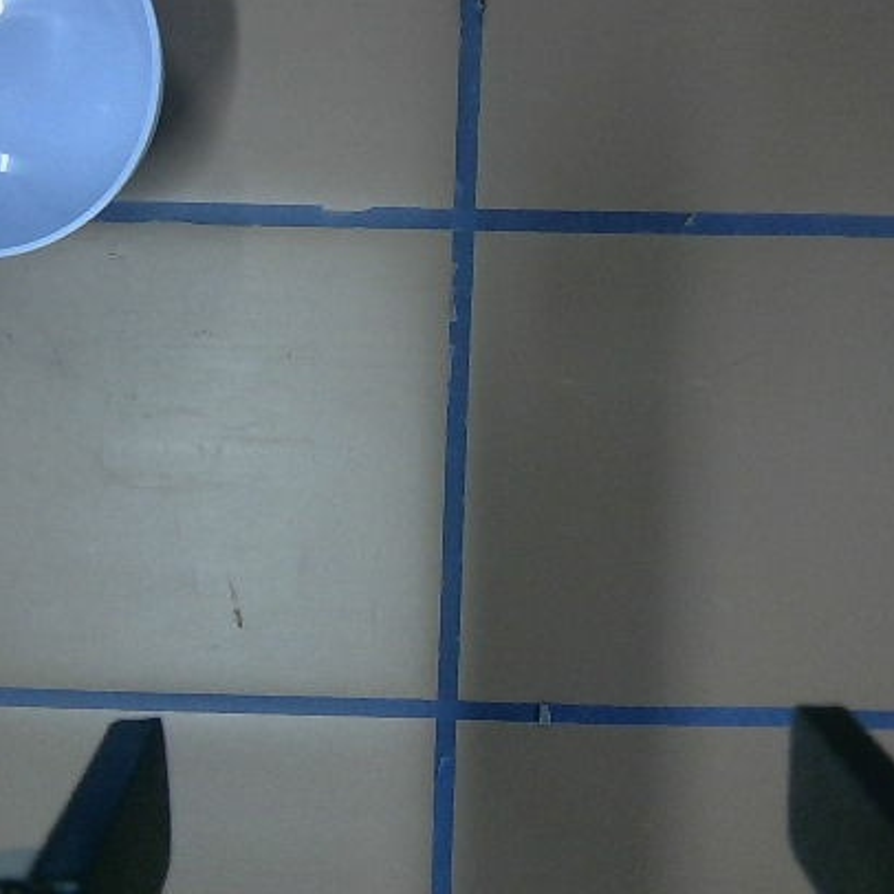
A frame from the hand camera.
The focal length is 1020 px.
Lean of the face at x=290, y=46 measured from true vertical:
90°
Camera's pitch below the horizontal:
76°
